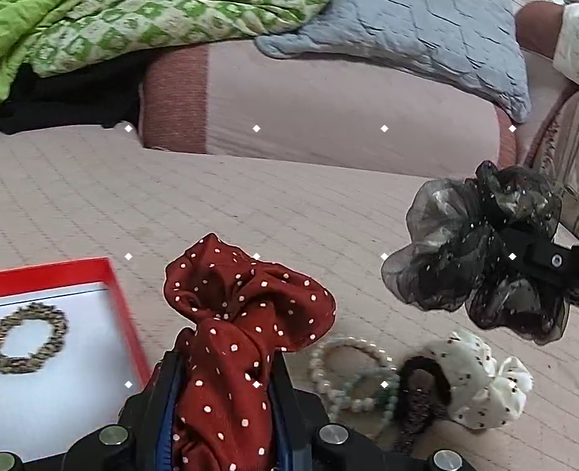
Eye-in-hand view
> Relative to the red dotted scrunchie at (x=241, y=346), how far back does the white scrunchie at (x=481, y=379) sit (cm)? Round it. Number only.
12
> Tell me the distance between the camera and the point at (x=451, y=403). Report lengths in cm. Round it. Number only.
23
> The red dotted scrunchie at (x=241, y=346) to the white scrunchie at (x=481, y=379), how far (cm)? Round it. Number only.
20
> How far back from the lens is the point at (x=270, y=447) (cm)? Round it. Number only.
8
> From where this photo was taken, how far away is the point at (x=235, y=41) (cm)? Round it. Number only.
55
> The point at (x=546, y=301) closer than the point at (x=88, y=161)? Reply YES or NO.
YES
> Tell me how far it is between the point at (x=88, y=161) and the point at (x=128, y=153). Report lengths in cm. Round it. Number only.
7
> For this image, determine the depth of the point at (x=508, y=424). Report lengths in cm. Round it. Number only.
24
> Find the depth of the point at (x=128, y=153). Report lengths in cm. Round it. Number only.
49
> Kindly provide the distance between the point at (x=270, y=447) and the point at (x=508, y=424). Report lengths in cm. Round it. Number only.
26
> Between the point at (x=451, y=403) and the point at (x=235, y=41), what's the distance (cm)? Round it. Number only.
57
